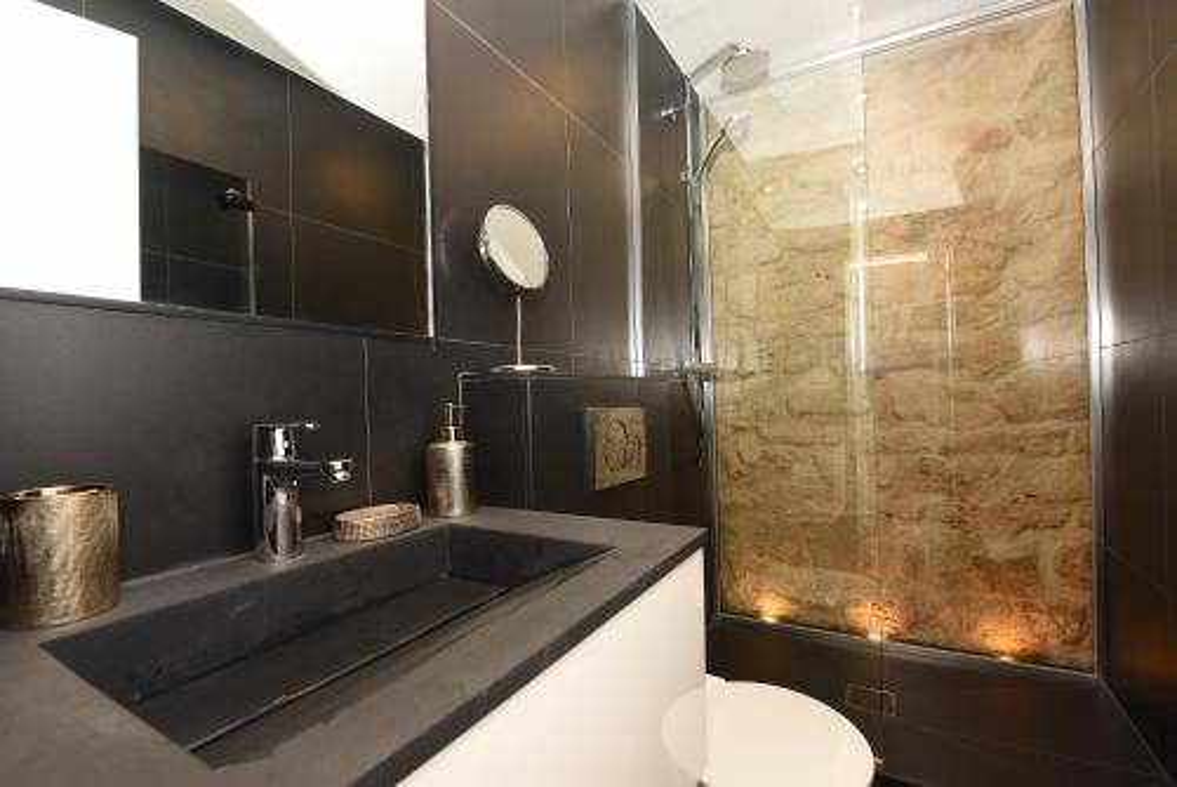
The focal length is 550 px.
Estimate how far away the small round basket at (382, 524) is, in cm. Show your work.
Edge pixels: (332, 530), (422, 516)
Actual size ~ 13.9 cm
Size in the image = sqrt((422 - 332)**2 + (530 - 516)**2) = 91 px
Depth = focal length * actual size / size in the image = 550 * 13.9 / 91 = 84.0 cm
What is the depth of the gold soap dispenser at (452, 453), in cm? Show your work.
Edge pixels: (448, 401), (449, 518)
Actual size ~ 20.5 cm
Size in the image = sqrt((449 - 448)**2 + (518 - 401)**2) = 117 px
Depth = focal length * actual size / size in the image = 550 * 20.5 / 117 = 96.4 cm
